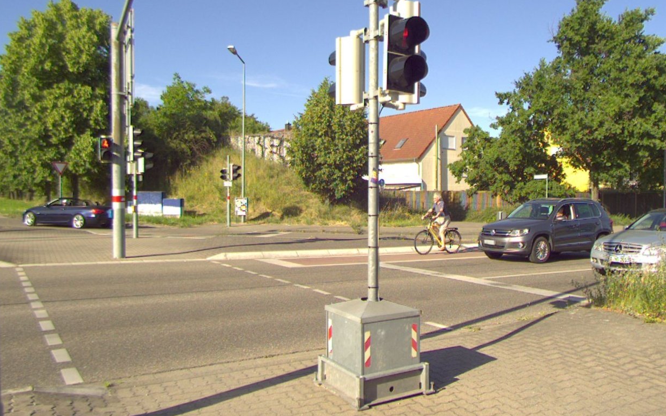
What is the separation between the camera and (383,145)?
57.9 m

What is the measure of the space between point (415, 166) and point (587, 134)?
73.7ft

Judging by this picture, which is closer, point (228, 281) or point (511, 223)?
point (228, 281)

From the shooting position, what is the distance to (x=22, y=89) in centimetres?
3036

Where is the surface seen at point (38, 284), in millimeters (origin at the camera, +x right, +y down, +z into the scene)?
(-4869, 1225, 9046)

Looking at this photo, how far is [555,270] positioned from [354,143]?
59.2 ft

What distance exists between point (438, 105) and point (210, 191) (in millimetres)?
32483

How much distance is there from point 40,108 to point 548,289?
3035 centimetres

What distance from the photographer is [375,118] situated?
411cm

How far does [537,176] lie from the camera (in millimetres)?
34472

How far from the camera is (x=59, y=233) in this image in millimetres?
19004

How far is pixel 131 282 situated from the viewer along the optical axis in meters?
9.47

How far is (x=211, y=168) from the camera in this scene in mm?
34319

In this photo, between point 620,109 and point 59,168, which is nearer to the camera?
point 620,109

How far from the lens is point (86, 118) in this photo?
31.3 m

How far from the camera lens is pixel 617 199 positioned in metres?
36.5

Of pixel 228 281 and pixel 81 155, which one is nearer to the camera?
pixel 228 281

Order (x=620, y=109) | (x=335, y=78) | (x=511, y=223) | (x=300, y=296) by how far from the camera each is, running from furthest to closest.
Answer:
(x=620, y=109), (x=511, y=223), (x=300, y=296), (x=335, y=78)

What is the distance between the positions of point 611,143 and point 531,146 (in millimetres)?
4845

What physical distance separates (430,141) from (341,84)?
50.1 metres

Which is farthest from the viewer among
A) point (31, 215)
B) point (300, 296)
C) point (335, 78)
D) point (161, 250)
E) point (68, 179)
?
point (68, 179)

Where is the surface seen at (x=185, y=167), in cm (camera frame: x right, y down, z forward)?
(-934, -247, 3437)

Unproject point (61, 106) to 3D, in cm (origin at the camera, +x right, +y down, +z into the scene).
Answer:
(-1517, -549, 3049)
